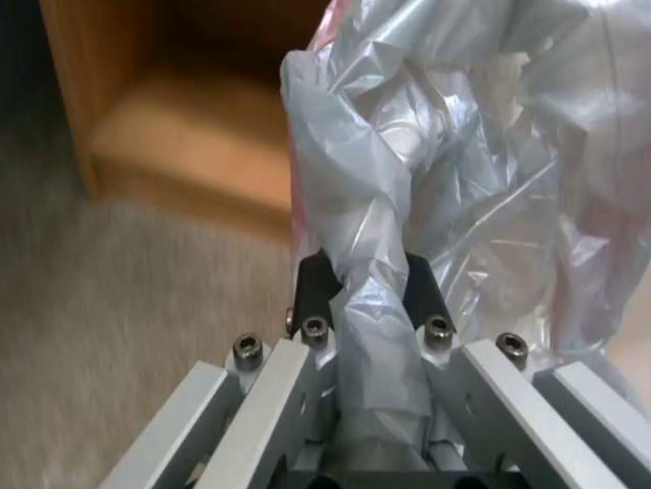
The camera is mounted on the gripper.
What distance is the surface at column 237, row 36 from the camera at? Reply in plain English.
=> The depth is 0.583 metres.
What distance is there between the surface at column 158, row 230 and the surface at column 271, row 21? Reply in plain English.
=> Roughly 0.328 metres in a straight line.
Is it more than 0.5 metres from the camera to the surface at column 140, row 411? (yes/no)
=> no
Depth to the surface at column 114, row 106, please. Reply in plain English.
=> 0.419 metres or so.
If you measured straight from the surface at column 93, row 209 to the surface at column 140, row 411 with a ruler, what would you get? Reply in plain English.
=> About 0.207 metres.
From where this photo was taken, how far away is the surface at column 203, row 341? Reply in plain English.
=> It's 0.372 metres away.
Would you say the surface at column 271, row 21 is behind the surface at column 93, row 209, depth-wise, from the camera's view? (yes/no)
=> yes
